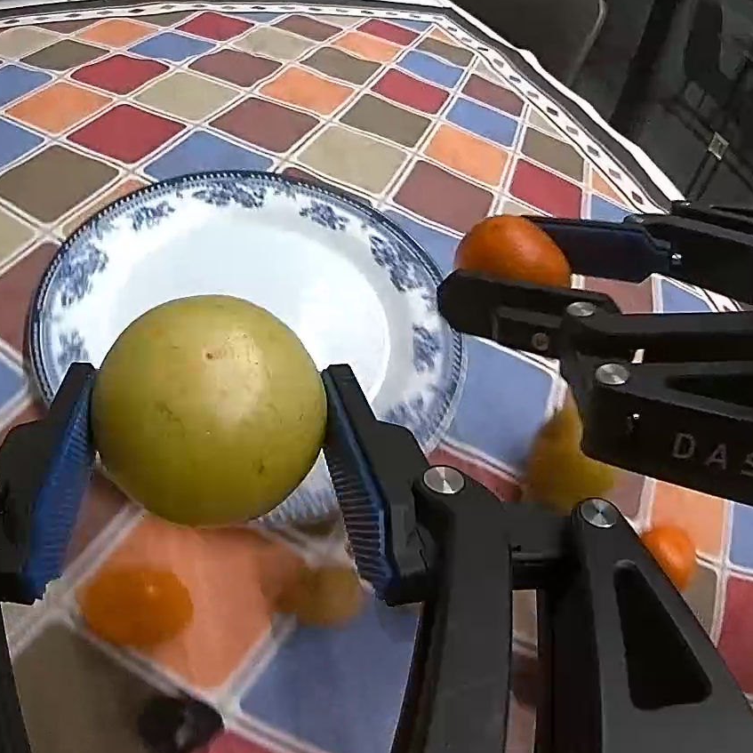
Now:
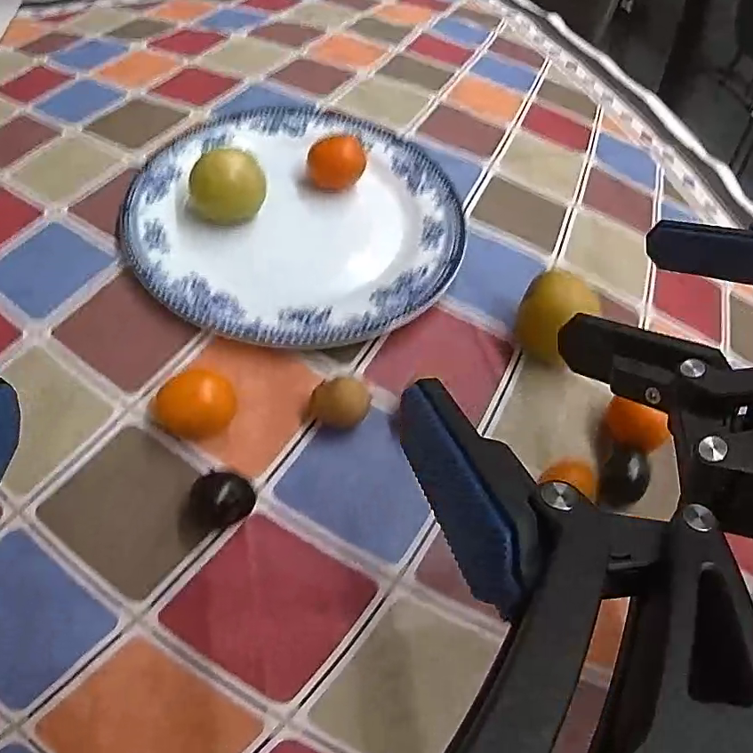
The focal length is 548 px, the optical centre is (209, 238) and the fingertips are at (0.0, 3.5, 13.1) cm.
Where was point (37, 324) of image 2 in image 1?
out of view
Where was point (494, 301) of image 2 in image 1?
[501, 434]
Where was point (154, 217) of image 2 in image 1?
[71, 328]
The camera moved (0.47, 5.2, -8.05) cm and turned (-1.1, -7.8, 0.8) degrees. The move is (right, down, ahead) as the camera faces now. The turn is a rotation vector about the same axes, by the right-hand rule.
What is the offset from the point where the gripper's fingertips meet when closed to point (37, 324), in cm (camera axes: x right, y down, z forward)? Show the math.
In image 1: out of view, so can't triangulate
Depth ~ 30.3 cm
Right of the camera ~ -9.9 cm
Down from the camera ~ 4.9 cm
From the fingertips = (right, down, depth) - fingertips = (-9.9, 4.9, 30.3) - (0.0, 3.5, 13.1) = (-9.9, 1.4, 17.2) cm
Would the fingertips close on that exact spot? no
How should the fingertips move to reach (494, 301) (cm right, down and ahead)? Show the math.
In image 1: (501, 434)
Lens distortion: too large to triangulate
Depth ~ 29.2 cm
Right of the camera ~ 16.9 cm
Down from the camera ~ 3.8 cm
From the fingertips = (right, down, depth) - fingertips = (16.9, 3.8, 29.2) - (0.0, 3.5, 13.1) = (16.9, 0.3, 16.1) cm
Would the fingertips close on that exact spot? no
